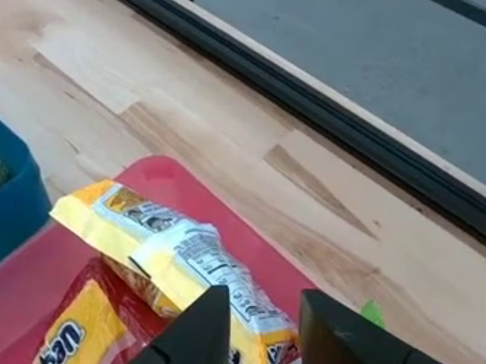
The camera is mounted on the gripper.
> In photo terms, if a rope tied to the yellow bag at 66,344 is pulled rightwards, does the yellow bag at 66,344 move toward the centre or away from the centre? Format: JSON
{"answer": "toward the centre"}
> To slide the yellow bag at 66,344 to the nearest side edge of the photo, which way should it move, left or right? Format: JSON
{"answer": "left"}
